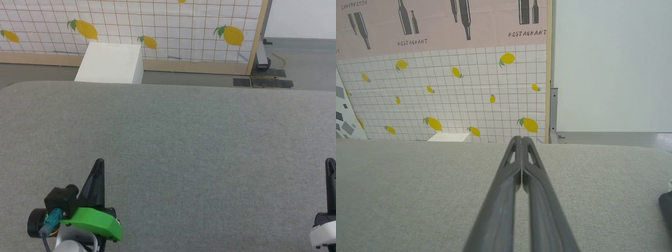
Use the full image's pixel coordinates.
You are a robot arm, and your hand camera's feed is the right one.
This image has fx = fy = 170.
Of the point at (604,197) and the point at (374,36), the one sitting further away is the point at (374,36).
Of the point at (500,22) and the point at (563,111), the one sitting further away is the point at (563,111).
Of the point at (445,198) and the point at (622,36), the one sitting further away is the point at (622,36).
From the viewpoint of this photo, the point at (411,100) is 106.1 cm away.
